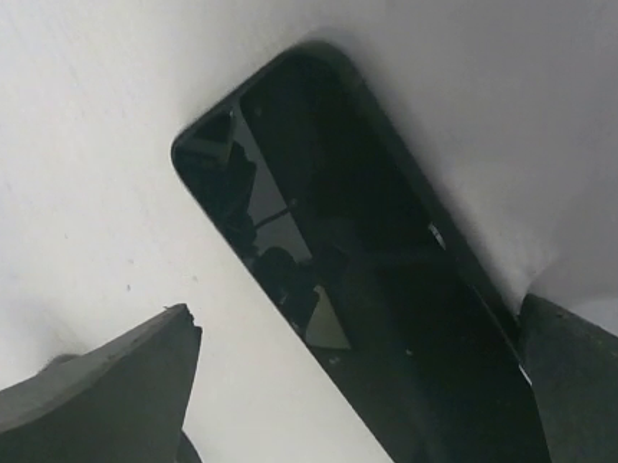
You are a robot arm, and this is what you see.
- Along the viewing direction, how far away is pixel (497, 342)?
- About 15.2 centimeters from the camera.
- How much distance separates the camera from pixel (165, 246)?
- Close to 21.8 centimeters.
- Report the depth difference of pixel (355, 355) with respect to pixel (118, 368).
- Pixel (355, 355) is farther by 7.8 centimeters.
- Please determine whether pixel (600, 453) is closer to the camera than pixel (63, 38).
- Yes
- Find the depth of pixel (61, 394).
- 9.1 centimeters from the camera.
